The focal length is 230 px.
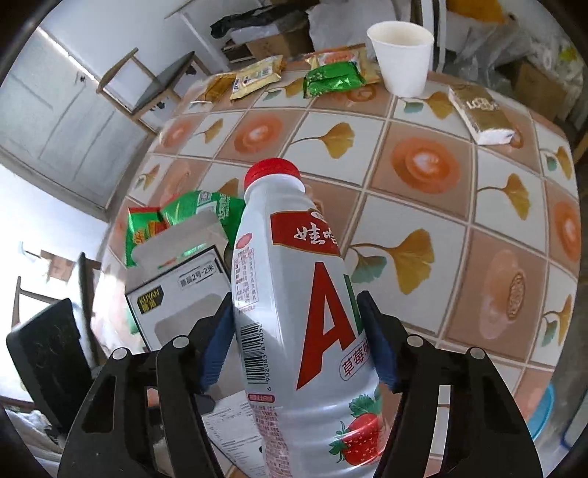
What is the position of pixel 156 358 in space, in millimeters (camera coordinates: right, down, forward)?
(-53, 42, 62)

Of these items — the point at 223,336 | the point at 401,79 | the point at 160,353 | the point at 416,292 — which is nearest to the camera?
the point at 160,353

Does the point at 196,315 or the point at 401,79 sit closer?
the point at 196,315

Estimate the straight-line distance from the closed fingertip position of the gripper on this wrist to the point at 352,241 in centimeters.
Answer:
7.3

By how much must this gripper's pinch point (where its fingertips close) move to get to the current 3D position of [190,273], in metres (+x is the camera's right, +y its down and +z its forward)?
(-0.073, -0.016, 0.005)

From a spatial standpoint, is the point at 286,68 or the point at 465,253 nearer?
the point at 465,253

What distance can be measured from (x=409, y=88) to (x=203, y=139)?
0.290 m

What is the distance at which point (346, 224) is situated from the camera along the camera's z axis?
184 mm

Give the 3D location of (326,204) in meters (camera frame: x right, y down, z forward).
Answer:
(0.022, -0.032, 0.195)

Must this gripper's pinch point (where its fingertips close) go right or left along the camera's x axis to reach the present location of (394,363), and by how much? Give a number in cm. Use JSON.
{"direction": "right", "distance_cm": 3.2}

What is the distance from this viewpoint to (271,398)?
6.9cm

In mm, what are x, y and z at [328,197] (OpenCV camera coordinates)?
(25, -40, 197)

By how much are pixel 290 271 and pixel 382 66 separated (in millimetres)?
249

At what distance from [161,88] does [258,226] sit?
1157 millimetres

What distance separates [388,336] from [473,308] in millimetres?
113

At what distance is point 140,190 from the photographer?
1.026 feet

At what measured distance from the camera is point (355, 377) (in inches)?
2.96

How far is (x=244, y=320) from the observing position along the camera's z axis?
0.090 metres

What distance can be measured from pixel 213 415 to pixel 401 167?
24.5 cm

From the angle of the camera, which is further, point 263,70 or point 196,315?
point 263,70

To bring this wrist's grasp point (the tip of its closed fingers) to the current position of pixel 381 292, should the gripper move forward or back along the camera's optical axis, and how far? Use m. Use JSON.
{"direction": "forward", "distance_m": 0.029}

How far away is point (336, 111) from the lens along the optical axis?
22.9 cm

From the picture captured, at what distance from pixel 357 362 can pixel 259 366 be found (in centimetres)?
3.8

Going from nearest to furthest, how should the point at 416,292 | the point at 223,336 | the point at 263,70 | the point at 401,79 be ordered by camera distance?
the point at 223,336
the point at 416,292
the point at 401,79
the point at 263,70

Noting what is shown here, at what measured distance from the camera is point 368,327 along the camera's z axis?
90 mm

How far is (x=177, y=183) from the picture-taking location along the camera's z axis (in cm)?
27.7

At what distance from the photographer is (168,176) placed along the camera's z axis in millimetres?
293
